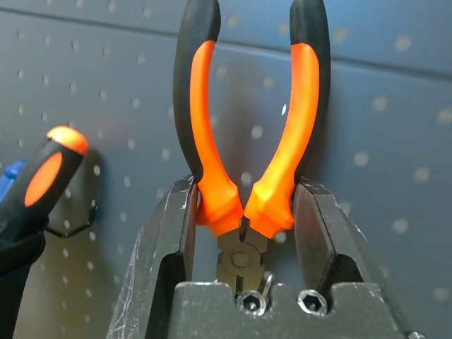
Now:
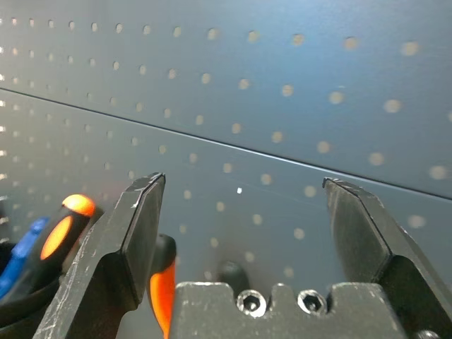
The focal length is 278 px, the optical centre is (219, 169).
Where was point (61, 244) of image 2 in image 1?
[52, 186]
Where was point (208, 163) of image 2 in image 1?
[242, 78]
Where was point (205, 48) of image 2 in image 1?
out of view
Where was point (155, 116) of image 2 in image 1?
[170, 22]
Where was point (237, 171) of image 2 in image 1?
[282, 85]
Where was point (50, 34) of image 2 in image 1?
out of view
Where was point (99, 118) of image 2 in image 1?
[91, 31]
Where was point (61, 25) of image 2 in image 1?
out of view
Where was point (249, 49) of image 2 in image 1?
out of view
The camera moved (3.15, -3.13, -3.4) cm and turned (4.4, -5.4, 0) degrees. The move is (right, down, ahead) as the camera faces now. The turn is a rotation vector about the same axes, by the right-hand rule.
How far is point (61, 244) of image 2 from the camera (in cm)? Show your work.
Match in image 1: (52, 186)
Lens distortion: small
Corrected for the turn = (52, 186) rotated by (-4.4, 5.4, 0) degrees = (85, 206)
Shift in y = 206 - 244 = -38 px
Pixels from centre = 206 - 169 = 37 px
Depth = (focal length · move down - pixels from centre · move ahead) / shift = (278 · (-3.13) - 37 · (-3.4)) / (-38) = (-870.14 - (-125.8)) / (-38) = -744.34 / (-38) = 19.6 cm
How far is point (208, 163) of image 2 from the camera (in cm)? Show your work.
Match in image 1: (242, 78)
Lens distortion: small
Corrected for the turn = (242, 78) rotated by (-4.4, 5.4, 0) degrees = (268, 100)
Shift in y = 100 - 163 = -63 px
Pixels from centre = 100 - 169 = -69 px
Depth = (focal length · move down - pixels from centre · move ahead) / shift = (278 · (-3.13) - (-69) · (-3.4)) / (-63) = (-870.14 - 234.6) / (-63) = -1104.74 / (-63) = 17.5 cm
